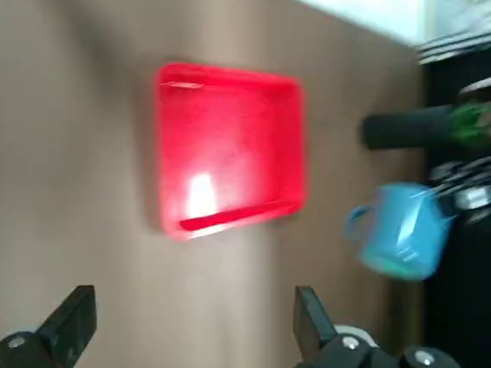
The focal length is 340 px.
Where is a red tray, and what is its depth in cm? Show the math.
Position in the image: (232, 147)
Opposite edges: (228, 69), (233, 226)
Size in pixels = sqrt((233 - 228)**2 + (226 - 69)**2) = 157 px
True size ~ 26.3 cm
Depth = focal length * true size / size in pixels = 340 * 26.3 / 157 = 57.0 cm
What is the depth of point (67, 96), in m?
0.429
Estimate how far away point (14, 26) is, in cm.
38.9
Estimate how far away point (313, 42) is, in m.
0.766
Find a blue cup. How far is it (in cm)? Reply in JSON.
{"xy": [413, 257], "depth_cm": 35.4}
